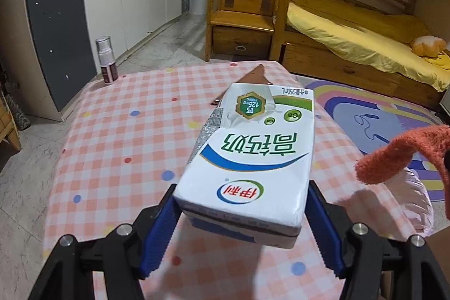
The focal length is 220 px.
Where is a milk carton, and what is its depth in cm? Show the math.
Position in the image: (251, 161)
Edge pixels: (196, 153), (310, 171)
Apparent size = √((310 − 196)² + (171 − 153)²) = 115 px
Real size ≈ 6.3 cm
Distance from the camera = focal length × real size / apparent size = 220 × 6.3 / 115 = 12.1 cm
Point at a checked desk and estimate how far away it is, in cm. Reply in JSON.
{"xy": [120, 143], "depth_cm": 26.3}
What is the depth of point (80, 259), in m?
0.055
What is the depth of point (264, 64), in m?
0.482
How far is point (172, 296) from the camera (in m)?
0.142
